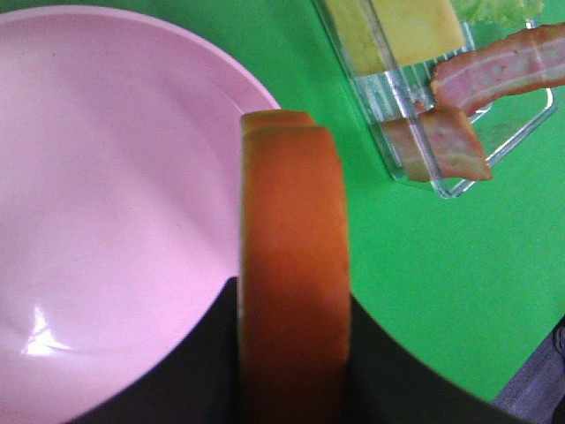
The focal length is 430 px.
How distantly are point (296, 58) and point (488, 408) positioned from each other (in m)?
0.240

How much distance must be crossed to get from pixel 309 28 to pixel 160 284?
0.178 m

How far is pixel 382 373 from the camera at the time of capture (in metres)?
0.073

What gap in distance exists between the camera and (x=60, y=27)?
19.1cm

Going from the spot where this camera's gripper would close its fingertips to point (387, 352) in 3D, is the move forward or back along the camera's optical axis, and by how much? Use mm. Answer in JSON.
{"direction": "back", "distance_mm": 41}

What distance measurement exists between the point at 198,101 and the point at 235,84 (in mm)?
23

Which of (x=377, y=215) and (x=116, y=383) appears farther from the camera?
(x=377, y=215)

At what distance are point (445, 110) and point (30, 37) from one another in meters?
0.200

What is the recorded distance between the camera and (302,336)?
0.076 m

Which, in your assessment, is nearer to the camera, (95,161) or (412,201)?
(95,161)

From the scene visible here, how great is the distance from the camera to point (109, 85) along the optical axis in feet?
0.709

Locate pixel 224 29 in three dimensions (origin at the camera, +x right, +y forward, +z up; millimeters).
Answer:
(-32, 249, 93)

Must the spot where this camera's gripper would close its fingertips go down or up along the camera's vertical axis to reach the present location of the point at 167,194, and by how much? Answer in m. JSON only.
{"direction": "up", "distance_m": 0.031}

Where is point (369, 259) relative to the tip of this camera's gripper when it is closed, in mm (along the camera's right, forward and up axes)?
(64, 192, -16)

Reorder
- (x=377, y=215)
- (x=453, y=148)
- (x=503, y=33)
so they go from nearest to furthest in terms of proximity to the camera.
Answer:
(x=453, y=148)
(x=377, y=215)
(x=503, y=33)

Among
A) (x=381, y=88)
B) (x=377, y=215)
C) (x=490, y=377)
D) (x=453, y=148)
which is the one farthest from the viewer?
(x=490, y=377)

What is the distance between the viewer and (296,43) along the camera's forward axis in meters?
0.272

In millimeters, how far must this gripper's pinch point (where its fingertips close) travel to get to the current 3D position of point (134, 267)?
133

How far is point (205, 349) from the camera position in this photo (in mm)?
81

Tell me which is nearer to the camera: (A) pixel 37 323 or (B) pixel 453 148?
(A) pixel 37 323

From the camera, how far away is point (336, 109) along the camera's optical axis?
29.0 centimetres

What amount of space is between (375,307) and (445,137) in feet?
0.457

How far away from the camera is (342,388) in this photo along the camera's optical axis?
7.8 cm

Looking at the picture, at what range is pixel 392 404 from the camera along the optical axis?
63 millimetres

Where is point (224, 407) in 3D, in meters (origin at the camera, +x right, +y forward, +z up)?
(-0.009, 0.073, -0.036)

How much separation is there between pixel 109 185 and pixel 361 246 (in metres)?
0.173

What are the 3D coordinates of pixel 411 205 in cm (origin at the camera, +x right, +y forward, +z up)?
(9.9, 32.9, -1.0)
